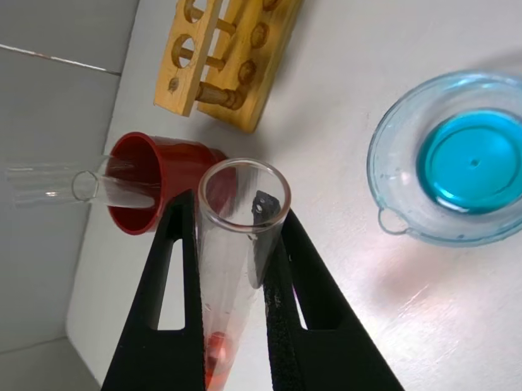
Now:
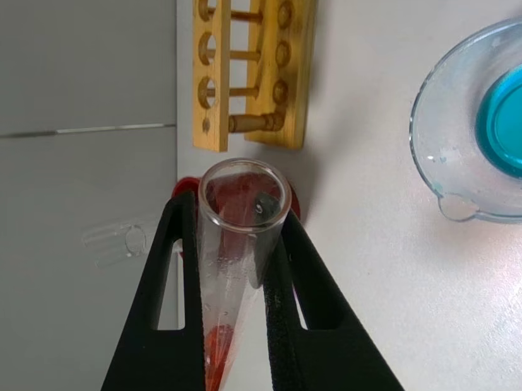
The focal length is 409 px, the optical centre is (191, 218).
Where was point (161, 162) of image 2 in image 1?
[97, 109]
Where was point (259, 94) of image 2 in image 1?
[224, 68]
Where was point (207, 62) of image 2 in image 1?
[190, 20]
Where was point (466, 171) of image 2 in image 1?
[403, 191]
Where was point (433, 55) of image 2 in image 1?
[398, 81]
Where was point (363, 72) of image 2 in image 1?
[332, 77]
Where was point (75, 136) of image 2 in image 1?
[9, 55]
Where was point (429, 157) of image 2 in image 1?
[379, 173]
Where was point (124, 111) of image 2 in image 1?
[70, 43]
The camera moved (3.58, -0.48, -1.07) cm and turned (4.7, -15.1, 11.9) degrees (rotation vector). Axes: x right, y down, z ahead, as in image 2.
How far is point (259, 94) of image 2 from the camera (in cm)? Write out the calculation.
In image 1: (224, 68)
Lens distortion: small
Without the rotation = (224, 68) rotated by (-4.7, 15.1, -11.9) degrees = (304, 84)
Disparity in x = 304 - 259 = 45 px
Pixels from centre = 304 - 191 = 113 px
Depth = (focal length * move right - pixels from centre * move ahead) / disparity = (409 * 3.58 - 113 * (-1.07)) / 45 = (1464.22 - (-120.91)) / 45 = 1585.13 / 45 = 35.2 cm
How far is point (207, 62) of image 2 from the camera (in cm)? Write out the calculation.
In image 1: (190, 20)
Lens distortion: small
Without the rotation = (190, 20) rotated by (-4.7, 15.1, -11.9) degrees = (260, 49)
Disparity in x = 260 - 207 = 53 px
Pixels from centre = 260 - 191 = 69 px
Depth = (focal length * move right - pixels from centre * move ahead) / disparity = (409 * 3.58 - 69 * (-1.07)) / 53 = (1464.22 - (-73.83)) / 53 = 1538.05 / 53 = 29.0 cm
